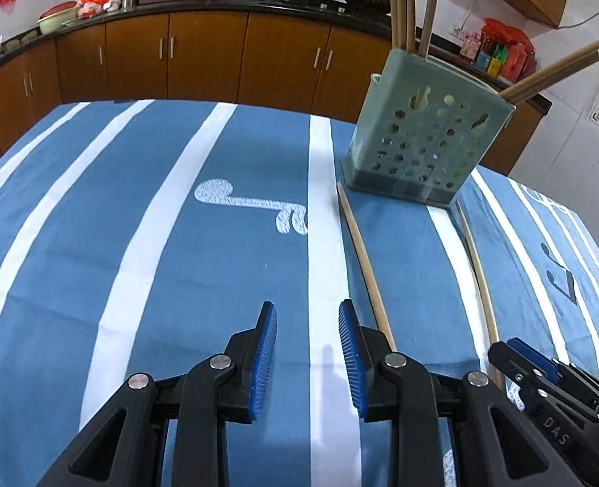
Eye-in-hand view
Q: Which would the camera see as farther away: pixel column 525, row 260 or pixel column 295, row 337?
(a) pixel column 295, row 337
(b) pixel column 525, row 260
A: b
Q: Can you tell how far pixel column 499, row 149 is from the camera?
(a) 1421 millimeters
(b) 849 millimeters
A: a
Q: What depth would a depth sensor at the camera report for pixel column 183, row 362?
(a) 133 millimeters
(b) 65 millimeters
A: a
